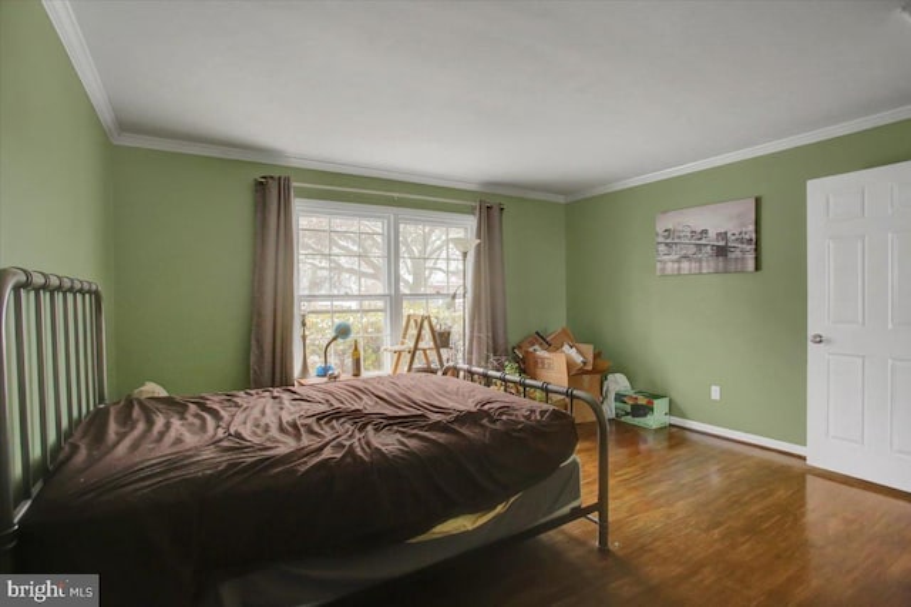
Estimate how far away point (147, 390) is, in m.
2.94
